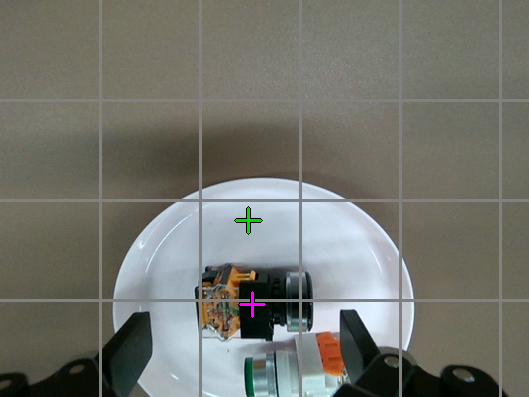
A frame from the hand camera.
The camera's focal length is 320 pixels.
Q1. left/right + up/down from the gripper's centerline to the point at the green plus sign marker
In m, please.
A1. 0.000 right / 0.043 up

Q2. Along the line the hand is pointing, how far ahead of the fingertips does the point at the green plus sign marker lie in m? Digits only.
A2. 0.037

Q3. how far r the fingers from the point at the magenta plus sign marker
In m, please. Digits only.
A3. 0.017

